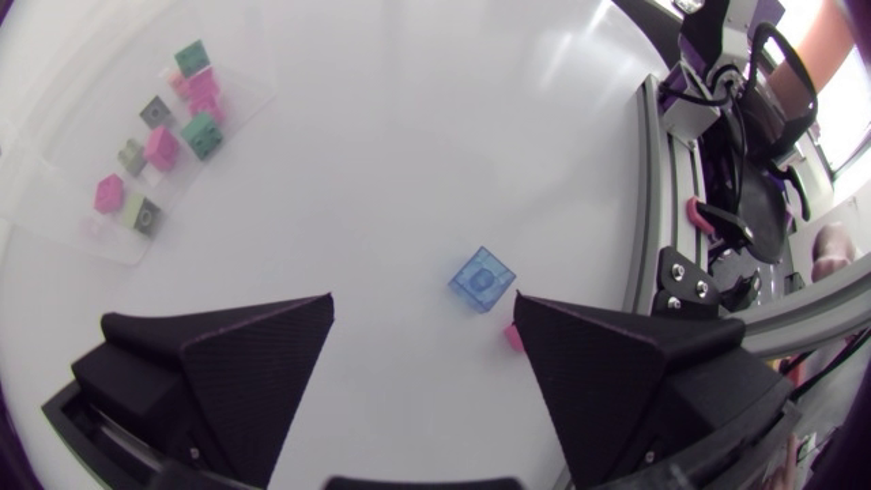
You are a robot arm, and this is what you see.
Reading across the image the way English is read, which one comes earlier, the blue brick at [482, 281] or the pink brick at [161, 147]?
The pink brick
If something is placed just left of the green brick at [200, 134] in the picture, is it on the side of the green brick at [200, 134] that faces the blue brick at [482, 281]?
No
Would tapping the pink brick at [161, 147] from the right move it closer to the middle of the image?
No
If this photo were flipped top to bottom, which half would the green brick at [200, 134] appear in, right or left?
Left
